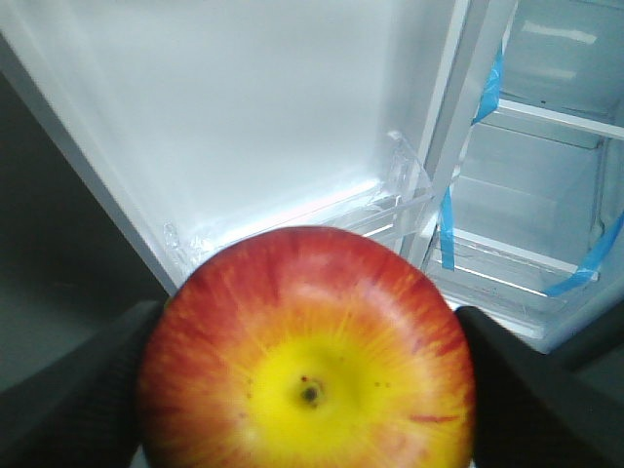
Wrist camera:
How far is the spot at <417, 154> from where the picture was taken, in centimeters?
~52.5 cm
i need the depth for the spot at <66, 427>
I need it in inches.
~2.8 in
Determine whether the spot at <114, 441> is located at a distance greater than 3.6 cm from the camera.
yep
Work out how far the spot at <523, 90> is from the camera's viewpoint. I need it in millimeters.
~1078 mm
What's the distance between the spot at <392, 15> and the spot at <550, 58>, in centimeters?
~77.7 cm
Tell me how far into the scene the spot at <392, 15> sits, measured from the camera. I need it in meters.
~0.377 m
